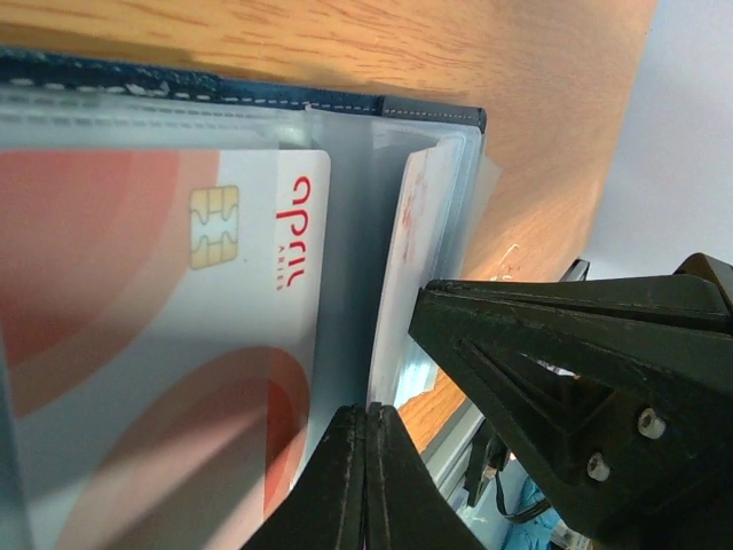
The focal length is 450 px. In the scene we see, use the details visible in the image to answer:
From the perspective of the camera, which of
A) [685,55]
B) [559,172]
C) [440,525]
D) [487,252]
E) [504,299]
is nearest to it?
[440,525]

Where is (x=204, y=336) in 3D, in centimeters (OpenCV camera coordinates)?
(-2.4, 1.0, 6.7)

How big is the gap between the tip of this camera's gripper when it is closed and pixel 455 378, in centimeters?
4.4

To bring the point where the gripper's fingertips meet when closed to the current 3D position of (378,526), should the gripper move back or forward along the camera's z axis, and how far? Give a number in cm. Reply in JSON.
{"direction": "back", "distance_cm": 4.0}

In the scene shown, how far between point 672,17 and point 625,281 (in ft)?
1.728

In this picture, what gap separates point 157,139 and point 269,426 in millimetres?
58

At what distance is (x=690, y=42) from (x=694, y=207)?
183 mm

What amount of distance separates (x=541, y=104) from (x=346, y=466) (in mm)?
208

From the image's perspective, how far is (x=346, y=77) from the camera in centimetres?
9.4

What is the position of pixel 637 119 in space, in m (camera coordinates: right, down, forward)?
(0.326, -0.181, 0.528)

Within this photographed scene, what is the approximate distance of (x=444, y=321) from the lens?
124 mm

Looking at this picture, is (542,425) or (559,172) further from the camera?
(559,172)

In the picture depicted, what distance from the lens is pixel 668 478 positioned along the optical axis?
0.103 metres

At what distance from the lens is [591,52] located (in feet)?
0.912

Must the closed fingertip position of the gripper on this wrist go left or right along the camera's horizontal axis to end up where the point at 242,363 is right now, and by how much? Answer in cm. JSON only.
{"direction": "left", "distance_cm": 2.1}

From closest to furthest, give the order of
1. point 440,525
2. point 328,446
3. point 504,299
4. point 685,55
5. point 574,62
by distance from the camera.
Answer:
1. point 440,525
2. point 328,446
3. point 504,299
4. point 574,62
5. point 685,55

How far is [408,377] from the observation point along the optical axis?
0.147 metres

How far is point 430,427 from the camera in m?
0.219

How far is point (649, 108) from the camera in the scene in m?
0.518

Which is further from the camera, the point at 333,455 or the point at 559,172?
the point at 559,172

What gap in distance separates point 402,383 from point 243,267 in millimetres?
87

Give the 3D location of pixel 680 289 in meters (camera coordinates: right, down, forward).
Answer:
(0.086, 0.005, 0.120)

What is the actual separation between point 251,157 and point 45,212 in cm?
2.7

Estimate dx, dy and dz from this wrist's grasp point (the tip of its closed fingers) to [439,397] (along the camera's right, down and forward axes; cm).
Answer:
(3.6, 2.7, 12.2)

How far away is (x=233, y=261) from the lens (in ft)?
0.221

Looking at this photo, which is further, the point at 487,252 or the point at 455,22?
the point at 487,252

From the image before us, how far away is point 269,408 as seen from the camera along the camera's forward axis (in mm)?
86
